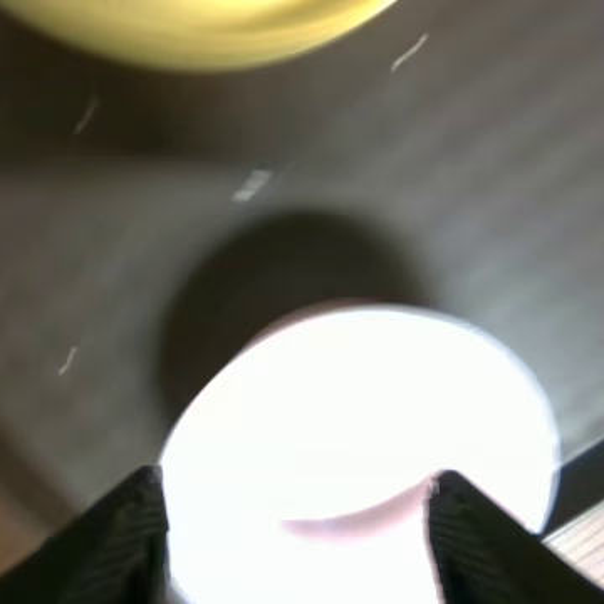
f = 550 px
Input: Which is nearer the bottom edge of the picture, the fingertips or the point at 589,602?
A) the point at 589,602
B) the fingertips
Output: A) the point at 589,602
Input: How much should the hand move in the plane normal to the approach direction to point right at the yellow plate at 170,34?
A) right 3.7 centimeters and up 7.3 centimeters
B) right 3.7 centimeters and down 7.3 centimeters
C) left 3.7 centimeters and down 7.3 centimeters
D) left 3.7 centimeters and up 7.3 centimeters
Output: D) left 3.7 centimeters and up 7.3 centimeters
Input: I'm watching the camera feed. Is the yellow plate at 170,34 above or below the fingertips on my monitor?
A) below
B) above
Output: B) above
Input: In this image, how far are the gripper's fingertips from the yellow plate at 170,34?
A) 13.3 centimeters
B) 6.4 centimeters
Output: A) 13.3 centimeters
